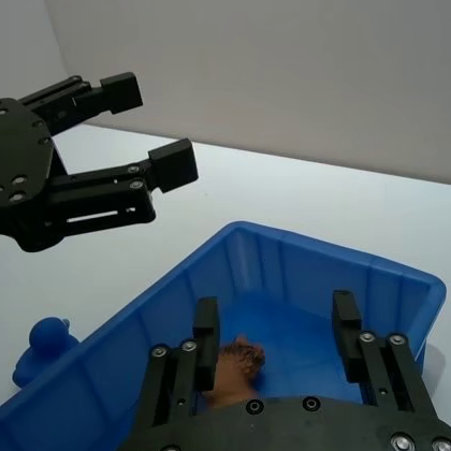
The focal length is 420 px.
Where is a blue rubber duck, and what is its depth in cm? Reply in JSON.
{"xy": [48, 335], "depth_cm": 31.5}
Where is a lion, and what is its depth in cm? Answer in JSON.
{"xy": [232, 367], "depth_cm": 28.4}
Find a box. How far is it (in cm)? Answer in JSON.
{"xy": [276, 265], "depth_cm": 34.7}
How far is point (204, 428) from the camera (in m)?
0.10
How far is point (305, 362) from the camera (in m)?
0.31
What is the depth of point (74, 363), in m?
0.25
